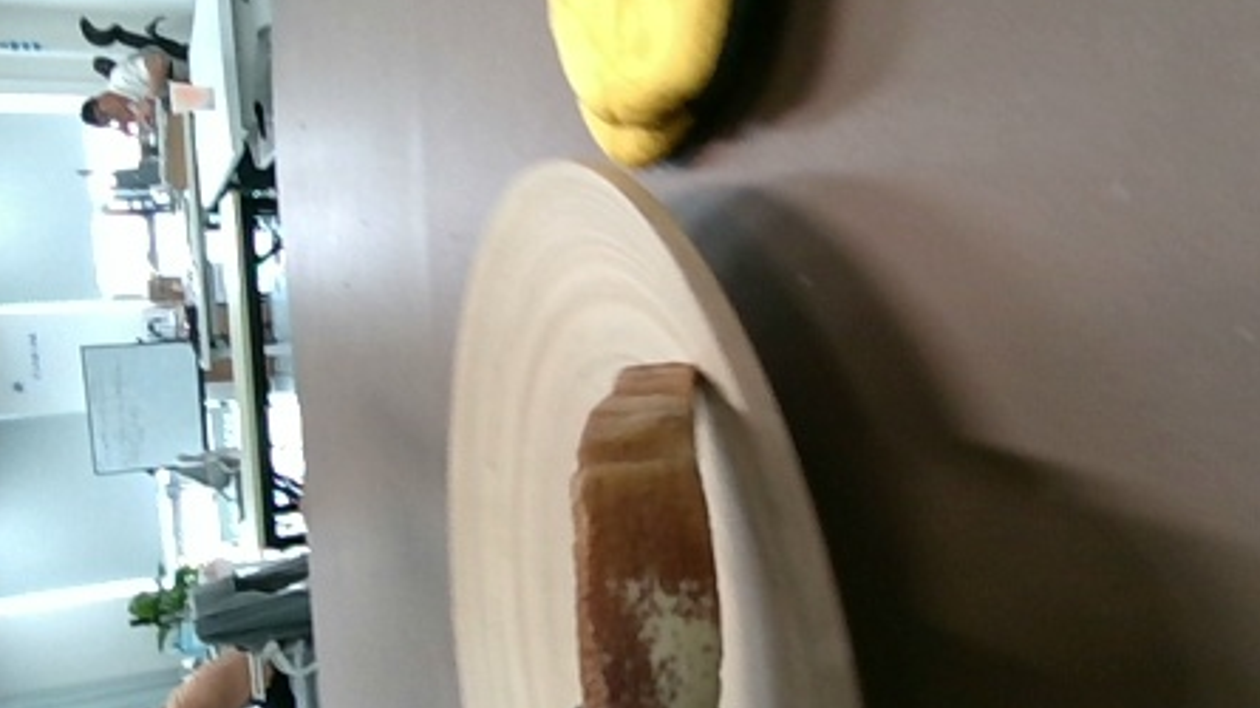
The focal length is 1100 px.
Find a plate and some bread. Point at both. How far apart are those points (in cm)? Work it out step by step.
Plate: pixel (593, 284), depth ≈ 31.0 cm
Bread: pixel (649, 638), depth ≈ 13.8 cm
Difference across the image ≈ 6.5 cm
Depth difference = 31.0 - 13.8 = 17.2 cm
Straight-line distance = sqrt(difference across the image^2 + depth difference^2) = sqrt(6.5^2 + 17.2^2) = 18.4 cm
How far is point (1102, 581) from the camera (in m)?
0.188
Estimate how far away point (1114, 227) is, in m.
0.180
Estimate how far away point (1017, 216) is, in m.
0.200
